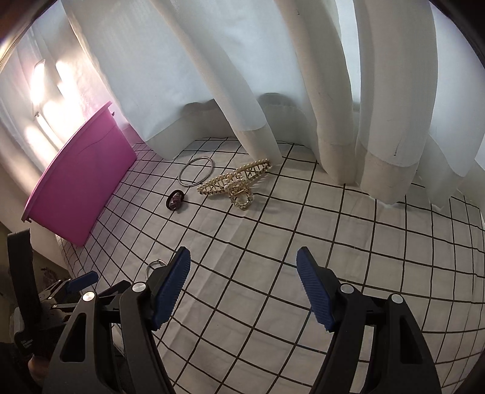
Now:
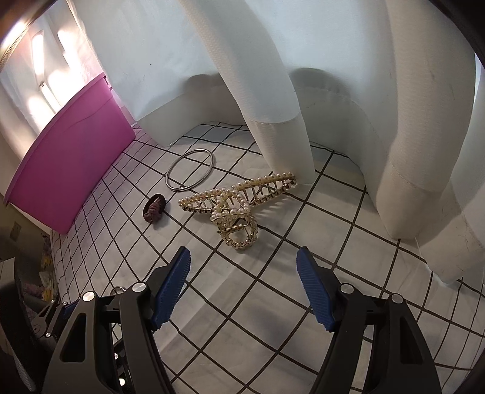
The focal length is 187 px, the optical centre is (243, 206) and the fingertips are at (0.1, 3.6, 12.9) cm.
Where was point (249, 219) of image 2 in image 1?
[247, 189]
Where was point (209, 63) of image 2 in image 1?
[201, 93]
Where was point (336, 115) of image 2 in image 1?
[291, 120]
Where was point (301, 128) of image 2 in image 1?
[269, 132]
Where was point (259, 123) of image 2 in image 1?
[244, 131]
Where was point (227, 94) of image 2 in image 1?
[216, 115]
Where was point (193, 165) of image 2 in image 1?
[198, 168]
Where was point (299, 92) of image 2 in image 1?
[265, 109]
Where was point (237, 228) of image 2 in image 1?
[240, 192]
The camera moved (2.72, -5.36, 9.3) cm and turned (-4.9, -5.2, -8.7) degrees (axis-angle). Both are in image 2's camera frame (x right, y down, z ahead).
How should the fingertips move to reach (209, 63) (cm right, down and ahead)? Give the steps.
Same point in image 1: (201, 93)
Lens distortion: too large to triangulate
Estimated depth ≈ 19.4 cm
Right of the camera ≈ -4.6 cm
Down from the camera ≈ -19.3 cm
Offset = (right, down, depth) - fingertips = (-4.6, -19.3, 19.4) - (0.1, 3.6, 12.9) = (-4.7, -22.9, 6.5) cm
Between the fingers? no
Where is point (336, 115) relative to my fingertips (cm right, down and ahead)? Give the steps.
Same point in image 1: (291, 120)
Lens distortion: too large to triangulate
Estimated depth ≈ 15.4 cm
Right of the camera ≈ 9.3 cm
Down from the camera ≈ -9.0 cm
Offset = (right, down, depth) - fingertips = (9.3, -9.0, 15.4) - (0.1, 3.6, 12.9) = (9.2, -12.6, 2.5) cm
Between the fingers? no
